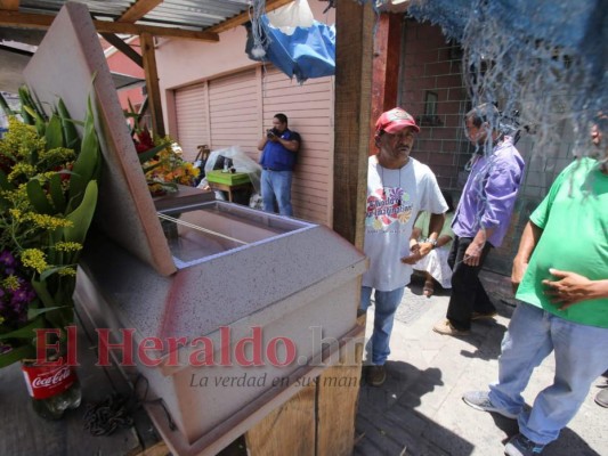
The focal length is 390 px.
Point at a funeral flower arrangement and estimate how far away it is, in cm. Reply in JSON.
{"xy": [161, 159], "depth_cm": 233.5}
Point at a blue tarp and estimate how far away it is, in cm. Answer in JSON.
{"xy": [300, 50], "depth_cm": 359.2}
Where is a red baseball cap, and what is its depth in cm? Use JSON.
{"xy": [395, 121], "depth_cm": 230.2}
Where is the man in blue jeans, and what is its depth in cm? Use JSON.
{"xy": [395, 226], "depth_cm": 247.3}
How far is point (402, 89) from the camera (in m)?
4.177
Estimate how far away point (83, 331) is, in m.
1.817
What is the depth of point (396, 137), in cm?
234.2
